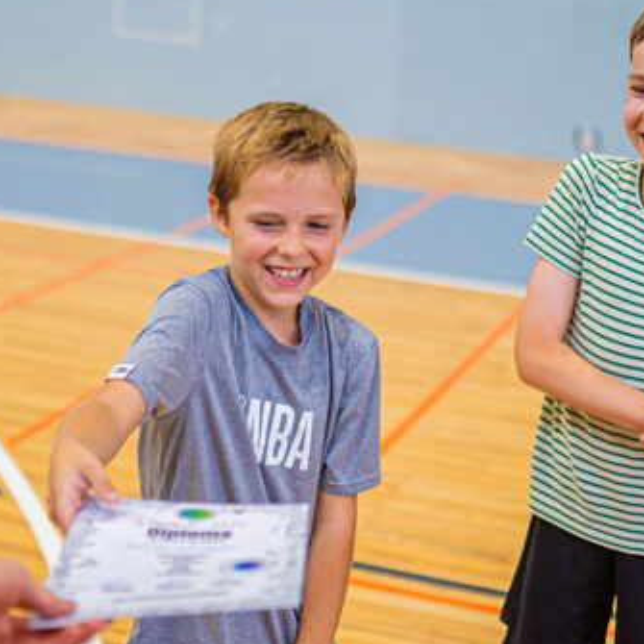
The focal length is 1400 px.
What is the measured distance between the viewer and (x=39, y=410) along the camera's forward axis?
4249mm

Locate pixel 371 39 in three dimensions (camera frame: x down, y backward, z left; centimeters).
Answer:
(-189, -929, -33)

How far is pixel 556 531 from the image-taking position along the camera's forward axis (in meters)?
2.08

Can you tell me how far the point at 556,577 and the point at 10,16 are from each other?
8.75 m

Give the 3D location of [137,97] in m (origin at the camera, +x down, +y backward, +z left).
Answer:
(-1.61, -9.90, 1.32)

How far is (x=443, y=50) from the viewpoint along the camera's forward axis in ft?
30.0

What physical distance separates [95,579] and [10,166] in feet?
22.8

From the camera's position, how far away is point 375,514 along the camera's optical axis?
369 centimetres

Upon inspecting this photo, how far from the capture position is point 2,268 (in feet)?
19.1

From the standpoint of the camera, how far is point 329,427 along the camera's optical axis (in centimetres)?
178

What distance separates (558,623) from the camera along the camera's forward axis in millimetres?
2079

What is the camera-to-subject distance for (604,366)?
2019 millimetres

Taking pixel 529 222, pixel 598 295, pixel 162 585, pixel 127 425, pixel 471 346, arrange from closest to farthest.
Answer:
pixel 162 585 → pixel 127 425 → pixel 598 295 → pixel 471 346 → pixel 529 222

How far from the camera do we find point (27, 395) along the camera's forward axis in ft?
14.3

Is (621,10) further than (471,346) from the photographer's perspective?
Yes

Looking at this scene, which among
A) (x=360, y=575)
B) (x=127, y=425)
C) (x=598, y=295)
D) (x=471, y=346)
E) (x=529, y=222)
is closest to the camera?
(x=127, y=425)

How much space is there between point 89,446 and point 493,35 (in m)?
7.99

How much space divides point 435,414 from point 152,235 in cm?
254

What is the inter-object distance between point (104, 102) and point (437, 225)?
3.71 m

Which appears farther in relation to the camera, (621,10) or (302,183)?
(621,10)

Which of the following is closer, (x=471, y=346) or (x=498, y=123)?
(x=471, y=346)

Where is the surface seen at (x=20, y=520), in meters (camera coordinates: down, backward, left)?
(0.49, -3.45, 0.75)

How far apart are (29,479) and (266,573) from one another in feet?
8.49
